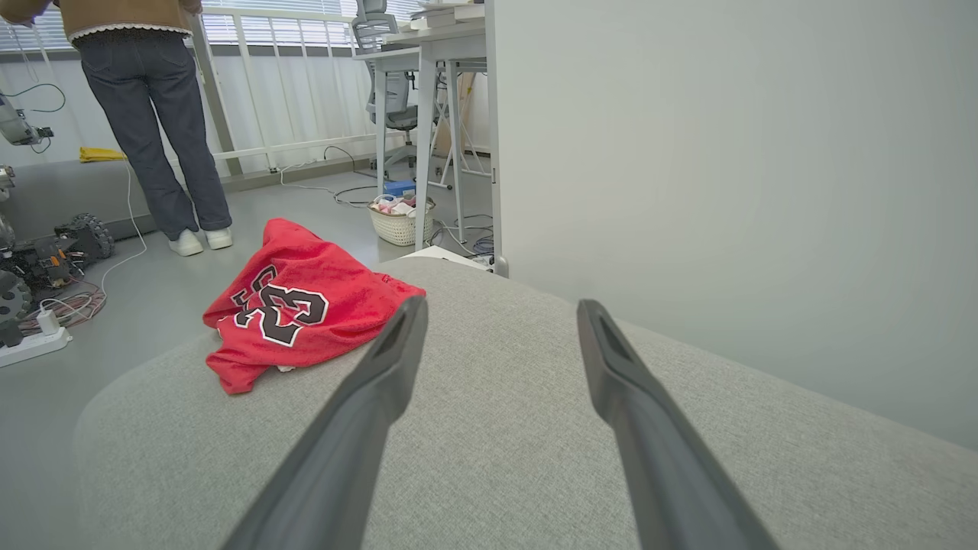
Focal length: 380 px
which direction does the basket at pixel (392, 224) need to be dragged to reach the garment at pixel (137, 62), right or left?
Left.

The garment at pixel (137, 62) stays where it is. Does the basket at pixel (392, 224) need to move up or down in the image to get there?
Up.

